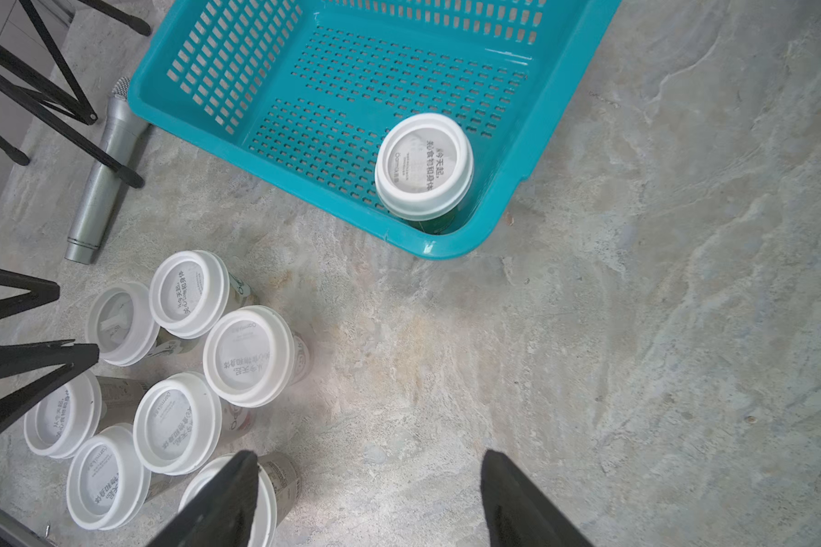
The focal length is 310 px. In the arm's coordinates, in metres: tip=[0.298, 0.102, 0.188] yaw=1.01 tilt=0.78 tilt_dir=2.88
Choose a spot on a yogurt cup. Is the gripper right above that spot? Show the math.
Yogurt cup: pixel (255, 355)
Where the gripper would land: (430, 410)
Offset right in the picture: about -0.123 m
Offset up in the picture: about 0.038 m
Picture right, in the arm's axes = (cos(yaw), sin(yaw)) = (cos(1.01), sin(1.01)) = (0.532, 0.847)
Picture up, in the arm's axes = (-sin(yaw), cos(yaw)) = (-0.847, 0.532)
Move = offset right * picture right + offset up * picture up = -0.123 * (0.532, 0.847) + 0.038 * (-0.847, 0.532) = (-0.098, -0.084) m
Target = tip + move = (0.298, 0.102) + (-0.098, -0.084) = (0.200, 0.018) m
Length of the move = sqrt((-0.098)^2 + (-0.084)^2) = 0.129 m
Lined up (within 0.02 m)? 0.129 >= 0.02, so no
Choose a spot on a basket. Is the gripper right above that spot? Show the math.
Basket: pixel (283, 83)
Where the gripper would land: (430, 410)
Offset right in the picture: about -0.162 m
Offset up in the picture: about 0.353 m
Picture right, in the arm's axes = (cos(yaw), sin(yaw)) = (cos(1.01), sin(1.01)) = (0.532, 0.847)
Picture up, in the arm's axes = (-sin(yaw), cos(yaw)) = (-0.847, 0.532)
Move = offset right * picture right + offset up * picture up = -0.162 * (0.532, 0.847) + 0.353 * (-0.847, 0.532) = (-0.385, 0.051) m
Target = tip + move = (0.298, 0.102) + (-0.385, 0.051) = (-0.087, 0.153) m
Length of the move = sqrt((-0.385)^2 + 0.051^2) = 0.388 m
Lined up (within 0.02 m)? 0.388 >= 0.02, so no
